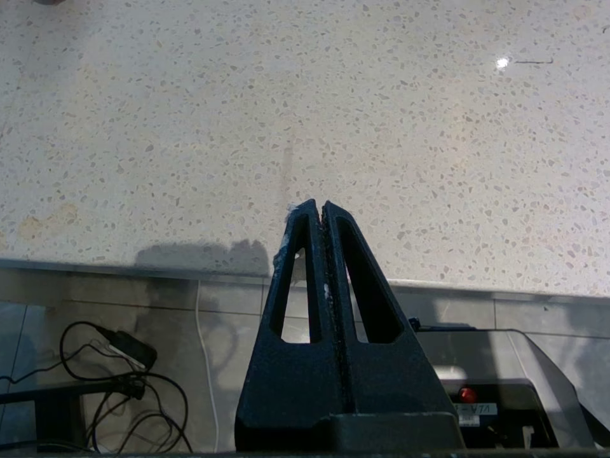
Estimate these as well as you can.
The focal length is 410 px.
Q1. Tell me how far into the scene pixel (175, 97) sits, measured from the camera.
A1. About 26.3 cm.

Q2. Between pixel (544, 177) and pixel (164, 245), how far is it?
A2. About 23.7 cm.

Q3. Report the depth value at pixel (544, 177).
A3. About 26.1 cm.

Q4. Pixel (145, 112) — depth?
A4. About 26.0 cm.

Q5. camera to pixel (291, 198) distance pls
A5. About 25.1 cm.

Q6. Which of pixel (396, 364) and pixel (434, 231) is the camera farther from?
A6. Pixel (434, 231).

